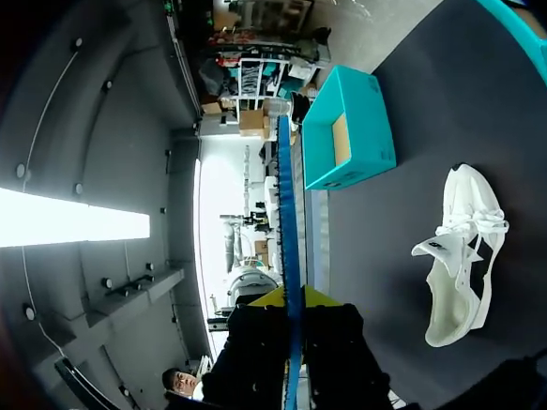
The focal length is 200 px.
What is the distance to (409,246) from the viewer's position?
0.372 meters

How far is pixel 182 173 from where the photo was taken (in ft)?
15.150

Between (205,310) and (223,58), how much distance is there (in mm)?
5448

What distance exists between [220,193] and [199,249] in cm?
144.8

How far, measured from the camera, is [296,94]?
1.492m

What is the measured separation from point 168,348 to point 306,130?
5169 mm

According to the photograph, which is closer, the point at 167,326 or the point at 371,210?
the point at 371,210

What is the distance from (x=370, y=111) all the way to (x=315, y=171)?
14.62 inches

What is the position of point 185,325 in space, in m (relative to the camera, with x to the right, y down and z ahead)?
(-2.509, 3.185, 4.254)

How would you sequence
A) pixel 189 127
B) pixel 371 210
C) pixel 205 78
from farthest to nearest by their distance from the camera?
1. pixel 189 127
2. pixel 205 78
3. pixel 371 210

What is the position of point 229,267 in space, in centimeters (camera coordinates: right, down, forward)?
(-37.0, 50.8, 153.3)

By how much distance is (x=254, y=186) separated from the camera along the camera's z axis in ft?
13.892

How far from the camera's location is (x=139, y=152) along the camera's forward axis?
3181 millimetres

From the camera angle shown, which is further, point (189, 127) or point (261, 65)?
point (189, 127)

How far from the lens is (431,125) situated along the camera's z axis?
28.6 cm

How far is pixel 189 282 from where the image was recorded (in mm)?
4425

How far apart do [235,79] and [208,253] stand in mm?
3871

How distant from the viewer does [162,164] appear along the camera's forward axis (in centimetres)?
425.4

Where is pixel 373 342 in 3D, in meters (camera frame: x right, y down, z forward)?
(0.308, 0.442, 0.454)

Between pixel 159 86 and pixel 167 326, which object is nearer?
pixel 159 86

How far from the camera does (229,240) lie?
1.680 metres

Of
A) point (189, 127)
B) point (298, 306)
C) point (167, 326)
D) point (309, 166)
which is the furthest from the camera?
point (189, 127)

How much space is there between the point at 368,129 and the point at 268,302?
0.455 metres
